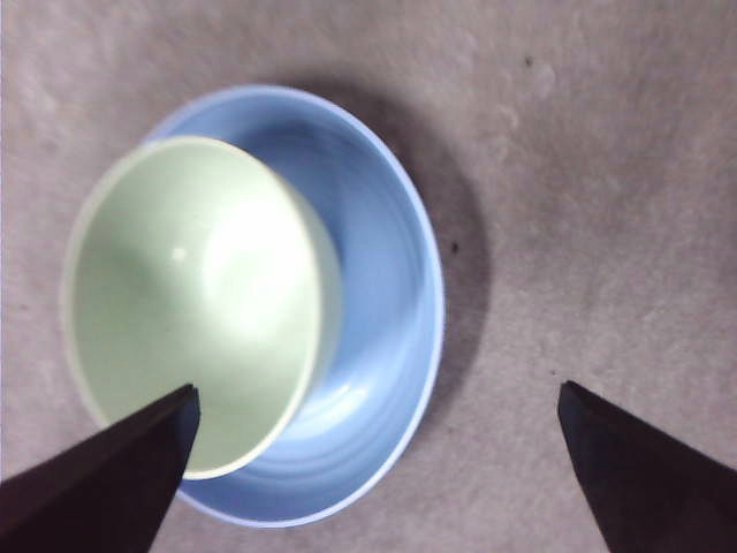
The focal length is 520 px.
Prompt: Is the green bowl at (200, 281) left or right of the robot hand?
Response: Left, that's it.

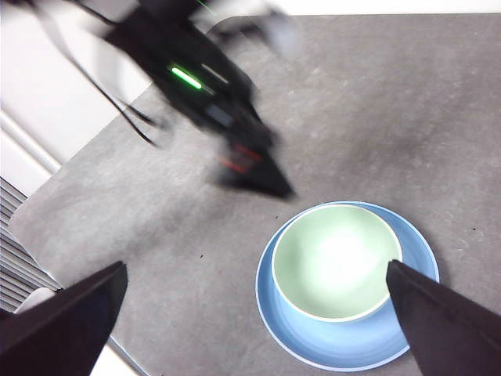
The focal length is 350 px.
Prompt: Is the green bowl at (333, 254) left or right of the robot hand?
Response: Right, that's it.

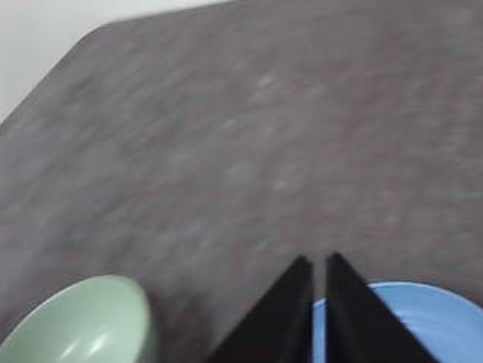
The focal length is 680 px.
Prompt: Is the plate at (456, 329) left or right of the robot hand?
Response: Right, that's it.

